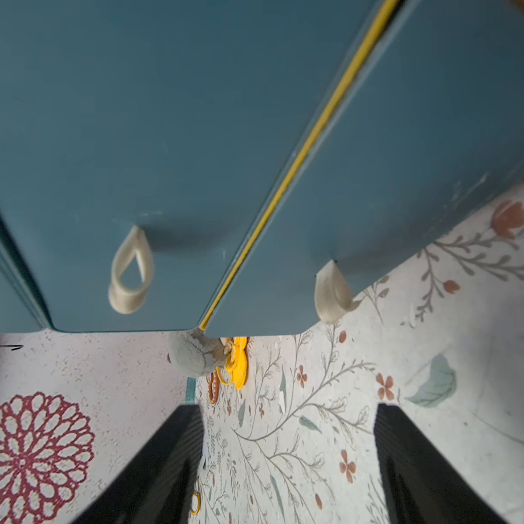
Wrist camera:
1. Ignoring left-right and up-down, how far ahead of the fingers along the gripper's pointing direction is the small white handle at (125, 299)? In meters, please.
about 0.008m
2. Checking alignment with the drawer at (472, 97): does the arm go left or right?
right
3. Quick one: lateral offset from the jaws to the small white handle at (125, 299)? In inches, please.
1.9in to the left
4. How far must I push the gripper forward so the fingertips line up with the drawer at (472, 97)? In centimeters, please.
about 1.4cm
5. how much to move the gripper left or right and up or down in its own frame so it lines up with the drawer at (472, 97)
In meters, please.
0.042m to the right, 0.088m up
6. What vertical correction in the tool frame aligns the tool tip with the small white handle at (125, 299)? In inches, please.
1.6in up
